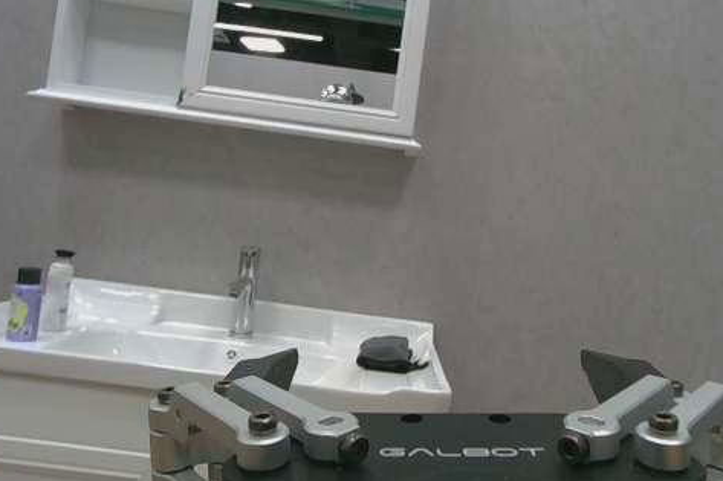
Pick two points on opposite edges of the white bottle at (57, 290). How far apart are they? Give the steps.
Physical span ≈ 14.3 cm
Opposite edges: (52, 329), (64, 249)
Apparent span = √((64 − 52)² + (329 − 249)²) = 81 px
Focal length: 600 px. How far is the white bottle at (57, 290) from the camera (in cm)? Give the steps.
Depth = focal length × physical span ÷ apparent span = 600 × 14.3 ÷ 81 = 105.9 cm
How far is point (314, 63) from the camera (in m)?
1.248
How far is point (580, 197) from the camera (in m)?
1.316
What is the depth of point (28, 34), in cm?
128.4
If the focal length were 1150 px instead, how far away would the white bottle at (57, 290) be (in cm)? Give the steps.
Depth = focal length × physical span ÷ apparent span = 1150 × 14.3 ÷ 81 = 203.0 cm
